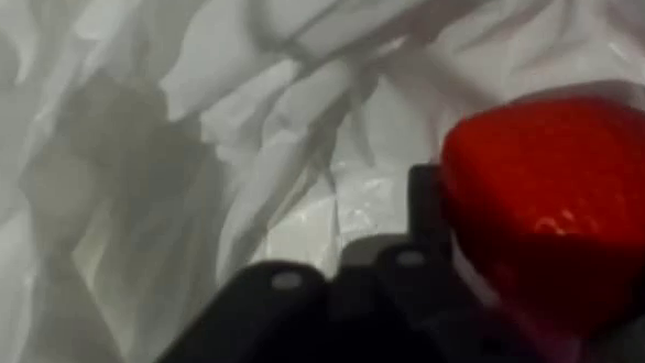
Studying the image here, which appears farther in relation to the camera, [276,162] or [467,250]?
[276,162]

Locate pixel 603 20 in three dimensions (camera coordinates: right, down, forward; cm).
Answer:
(5.9, -3.4, 16.3)

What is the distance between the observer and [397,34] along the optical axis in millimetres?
167

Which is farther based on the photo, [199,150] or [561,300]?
[199,150]

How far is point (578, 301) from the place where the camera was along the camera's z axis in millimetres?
145

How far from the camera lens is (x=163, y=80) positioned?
157mm

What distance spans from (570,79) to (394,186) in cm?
4.7

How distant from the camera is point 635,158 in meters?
0.144

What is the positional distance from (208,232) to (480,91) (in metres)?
0.071

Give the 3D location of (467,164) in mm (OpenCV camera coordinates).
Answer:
(27, -3, 149)

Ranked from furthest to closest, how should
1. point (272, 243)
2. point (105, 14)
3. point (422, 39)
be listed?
point (272, 243)
point (422, 39)
point (105, 14)

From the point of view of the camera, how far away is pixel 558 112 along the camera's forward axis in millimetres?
153

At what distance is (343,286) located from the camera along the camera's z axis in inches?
5.05

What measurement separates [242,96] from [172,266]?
0.054 meters

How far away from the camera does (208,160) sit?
185 mm

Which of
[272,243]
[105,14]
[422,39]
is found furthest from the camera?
[272,243]

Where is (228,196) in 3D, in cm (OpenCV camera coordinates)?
(-2.1, 0.3, 19.0)

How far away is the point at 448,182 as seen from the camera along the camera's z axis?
0.497 ft

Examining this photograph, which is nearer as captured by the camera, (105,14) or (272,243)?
(105,14)

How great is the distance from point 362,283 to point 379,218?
0.066 meters

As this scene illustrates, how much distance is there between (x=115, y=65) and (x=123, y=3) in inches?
0.45

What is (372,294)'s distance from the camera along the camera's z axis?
0.125 metres

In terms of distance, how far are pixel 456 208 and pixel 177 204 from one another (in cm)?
7.0
